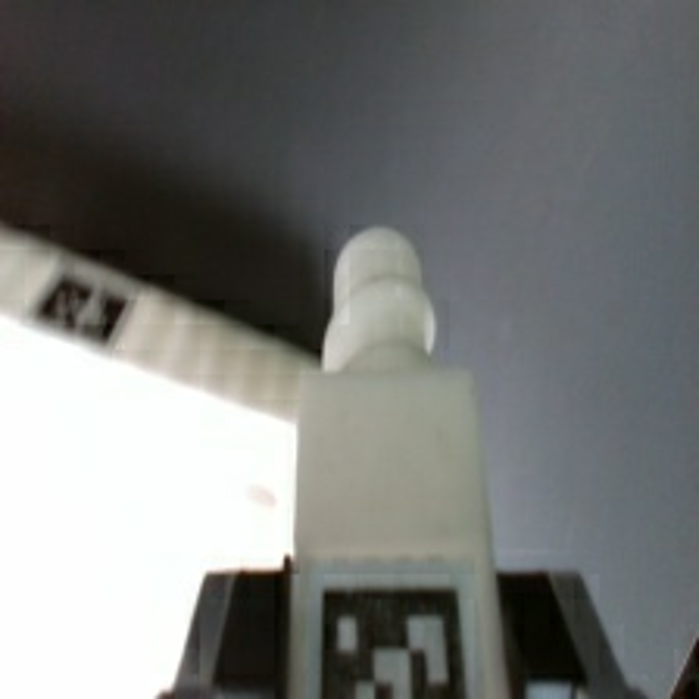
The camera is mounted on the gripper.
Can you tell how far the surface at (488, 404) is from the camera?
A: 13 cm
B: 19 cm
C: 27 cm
B
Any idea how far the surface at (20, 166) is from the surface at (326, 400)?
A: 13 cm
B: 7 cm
A
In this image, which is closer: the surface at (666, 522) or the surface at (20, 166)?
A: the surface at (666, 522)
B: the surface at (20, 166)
B
